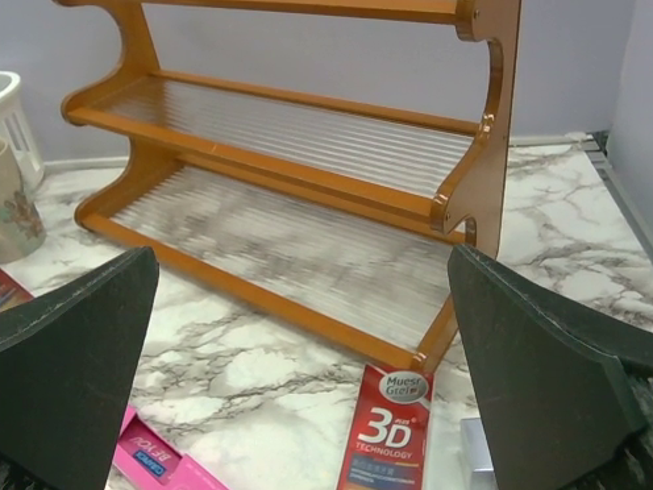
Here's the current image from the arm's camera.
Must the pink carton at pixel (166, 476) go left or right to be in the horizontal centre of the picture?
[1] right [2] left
[1] right
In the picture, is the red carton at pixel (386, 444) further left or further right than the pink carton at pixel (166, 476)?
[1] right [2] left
[1] right
